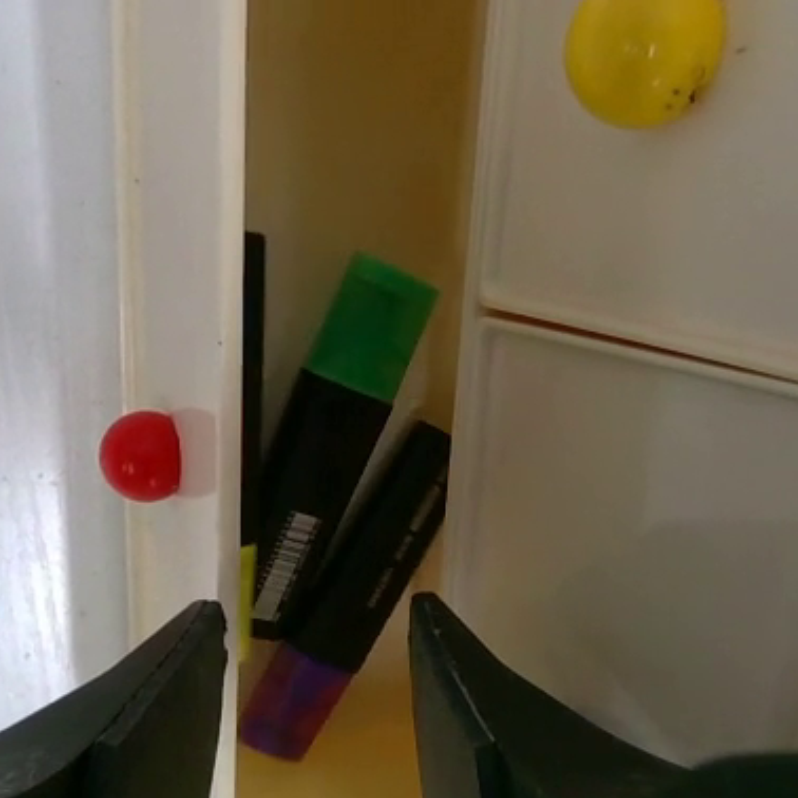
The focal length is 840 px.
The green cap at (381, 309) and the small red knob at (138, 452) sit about 7.5 centimeters from each other.
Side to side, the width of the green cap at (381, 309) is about 2.3 centimeters.
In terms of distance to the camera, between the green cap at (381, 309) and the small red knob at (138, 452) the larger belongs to the green cap.
